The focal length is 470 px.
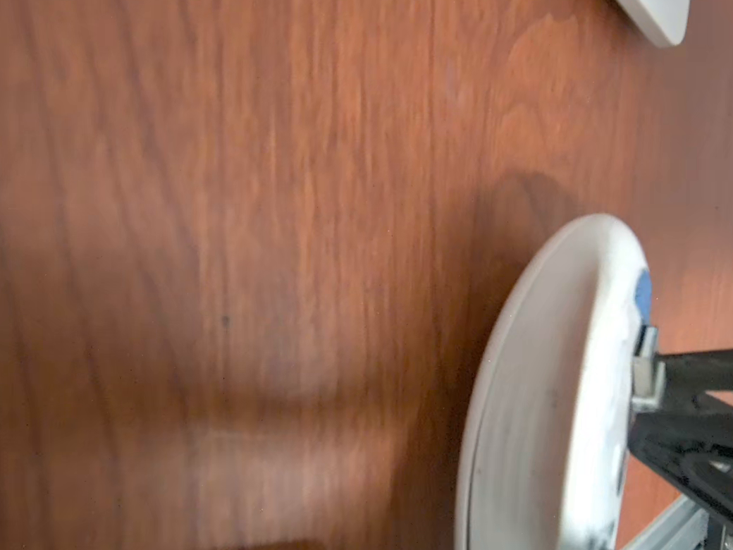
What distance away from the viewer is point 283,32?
0.082 meters

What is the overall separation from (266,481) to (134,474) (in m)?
0.021

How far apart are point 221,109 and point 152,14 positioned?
0.013 m

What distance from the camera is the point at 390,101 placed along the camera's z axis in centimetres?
9.5

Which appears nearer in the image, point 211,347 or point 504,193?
point 211,347

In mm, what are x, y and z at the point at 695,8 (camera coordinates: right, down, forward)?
(130, -100, 169)

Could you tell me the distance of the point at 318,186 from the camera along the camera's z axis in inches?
3.46

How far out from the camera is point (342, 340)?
0.306 ft

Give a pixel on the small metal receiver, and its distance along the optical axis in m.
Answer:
[647,369], 0.103 m

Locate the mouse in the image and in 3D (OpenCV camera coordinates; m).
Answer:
[531, 451], at (0.031, 0.031, 0.083)

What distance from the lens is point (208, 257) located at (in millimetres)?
79

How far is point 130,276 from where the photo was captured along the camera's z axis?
7.4 centimetres

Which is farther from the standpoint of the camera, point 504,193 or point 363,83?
point 504,193

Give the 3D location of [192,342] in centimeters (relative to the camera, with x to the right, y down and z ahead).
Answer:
(-2.5, 1.0, 7.9)

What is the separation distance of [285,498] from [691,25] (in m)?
0.209

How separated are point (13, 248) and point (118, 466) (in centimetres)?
3.0

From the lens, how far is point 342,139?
9.0 centimetres

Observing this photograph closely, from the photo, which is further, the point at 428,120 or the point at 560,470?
the point at 428,120

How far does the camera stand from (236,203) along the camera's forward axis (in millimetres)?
81
